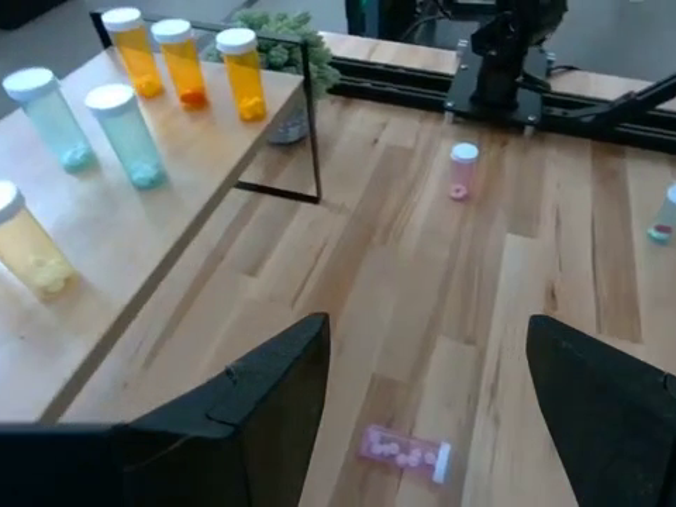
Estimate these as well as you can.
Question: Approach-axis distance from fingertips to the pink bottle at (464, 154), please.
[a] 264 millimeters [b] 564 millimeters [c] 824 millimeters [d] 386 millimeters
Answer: d

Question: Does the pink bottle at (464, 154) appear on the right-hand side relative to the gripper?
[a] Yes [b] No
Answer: a

